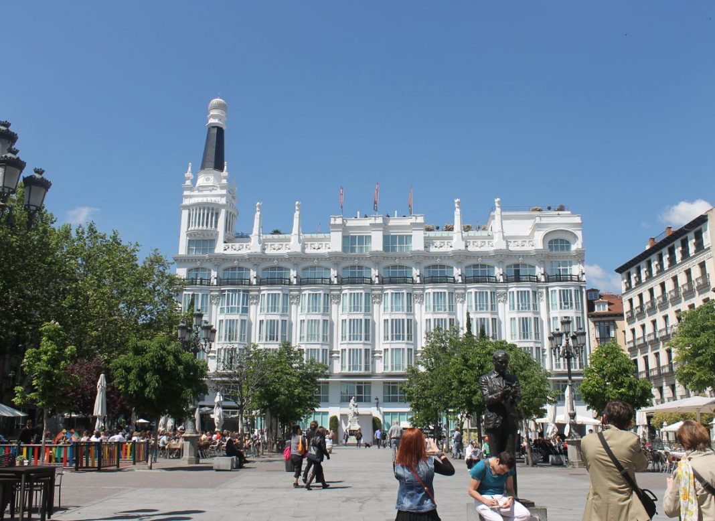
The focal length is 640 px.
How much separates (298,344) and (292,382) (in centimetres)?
2556

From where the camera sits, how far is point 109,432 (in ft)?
115

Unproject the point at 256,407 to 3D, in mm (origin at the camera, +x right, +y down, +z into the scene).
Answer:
(-6229, 9085, 39500)

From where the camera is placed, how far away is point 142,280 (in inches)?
1618

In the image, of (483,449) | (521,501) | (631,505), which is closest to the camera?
(631,505)

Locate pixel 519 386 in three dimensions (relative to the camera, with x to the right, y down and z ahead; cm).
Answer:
(220, 171, 871)

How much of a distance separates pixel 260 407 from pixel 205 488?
24294 millimetres

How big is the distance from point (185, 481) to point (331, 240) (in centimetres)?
5243

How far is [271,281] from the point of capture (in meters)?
68.1

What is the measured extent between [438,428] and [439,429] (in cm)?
64

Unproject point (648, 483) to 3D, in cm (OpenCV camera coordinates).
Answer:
(809, 621, 1777)

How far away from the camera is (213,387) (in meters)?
63.2

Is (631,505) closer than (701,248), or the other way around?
(631,505)

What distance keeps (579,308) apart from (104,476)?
54.2 metres

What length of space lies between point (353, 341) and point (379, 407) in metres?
7.07

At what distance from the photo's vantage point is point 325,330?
66125mm

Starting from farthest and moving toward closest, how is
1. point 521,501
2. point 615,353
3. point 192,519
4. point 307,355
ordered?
point 307,355, point 615,353, point 192,519, point 521,501

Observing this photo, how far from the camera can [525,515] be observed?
588 cm

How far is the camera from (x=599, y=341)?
210 ft

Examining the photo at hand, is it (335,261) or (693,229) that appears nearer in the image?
(693,229)

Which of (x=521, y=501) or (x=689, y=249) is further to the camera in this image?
(x=689, y=249)

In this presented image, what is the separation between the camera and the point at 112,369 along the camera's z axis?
75.1ft

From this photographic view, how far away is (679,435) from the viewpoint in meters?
5.37
